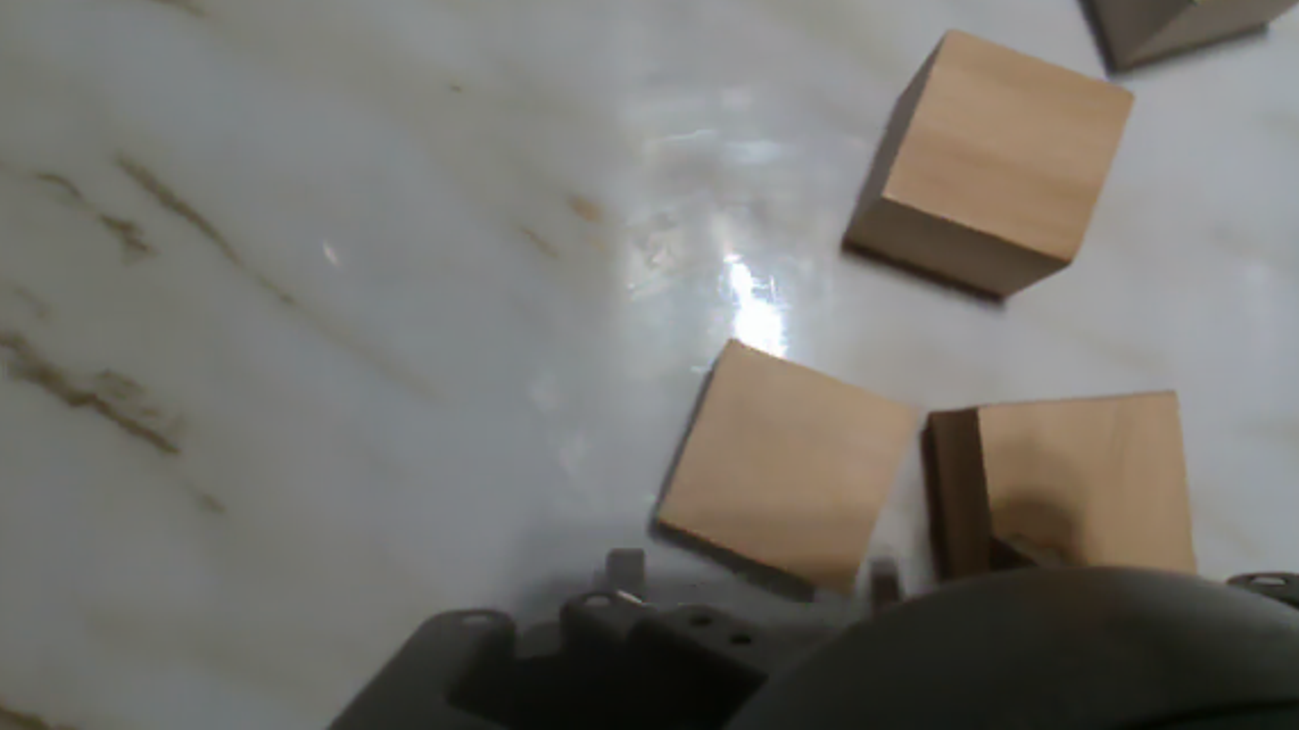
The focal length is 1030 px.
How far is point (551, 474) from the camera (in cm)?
29.8
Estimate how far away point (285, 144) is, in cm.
31.3
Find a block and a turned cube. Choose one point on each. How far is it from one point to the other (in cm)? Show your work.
Block: at (999, 146), depth ≈ 25.8 cm
Turned cube: at (1056, 476), depth ≈ 24.7 cm
Gap across the image ≈ 8.2 cm
Depth gap = 25.8 - 24.7 = 1.1 cm
Straight-line distance = sqrt(gap across the image^2 + depth gap^2) = sqrt(8.2^2 + 1.1^2) = 8.3 cm
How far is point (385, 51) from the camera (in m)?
0.32
